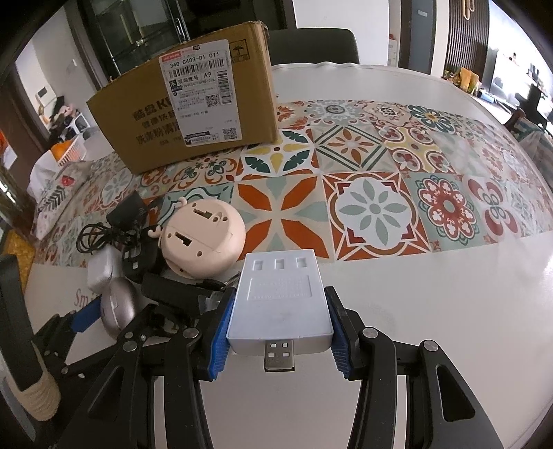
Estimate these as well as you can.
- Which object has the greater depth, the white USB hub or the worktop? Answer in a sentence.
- The worktop lies farther out.
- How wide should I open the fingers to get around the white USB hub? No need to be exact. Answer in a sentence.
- I'd say 0.05 meters.
